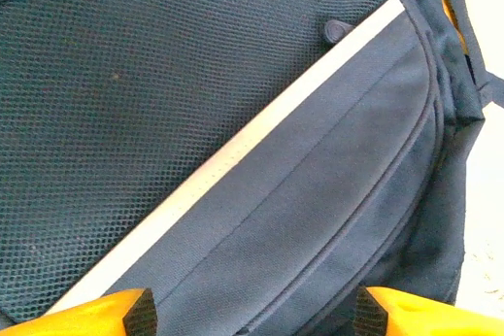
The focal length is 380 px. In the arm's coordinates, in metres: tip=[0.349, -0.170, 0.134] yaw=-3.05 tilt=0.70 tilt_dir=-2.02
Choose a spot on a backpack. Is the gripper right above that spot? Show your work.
Backpack: at (229, 122)
Spot straight below the gripper: (194, 272)
Gap right in the image ≈ 0.015 m
Gap up in the image ≈ 0.062 m
Image right, in the arm's axes = (cos(yaw), sin(yaw)) = (cos(-3.05), sin(-3.05)) = (-0.996, -0.091)
Image up, in the arm's axes = (-sin(yaw), cos(yaw)) = (0.091, -0.996)
Move = gap right × image right + gap up × image up = 0.015 × (-0.996, -0.091) + 0.062 × (0.091, -0.996) = (-0.009, -0.063) m
New position = tip + move = (0.349, -0.170) + (-0.009, -0.063) = (0.340, -0.233) m
Distance to move = √((-0.009)² + (-0.063)²) = 0.064 m
Lined up (within 0.02 m)? 0.064 ≥ 0.02, so no
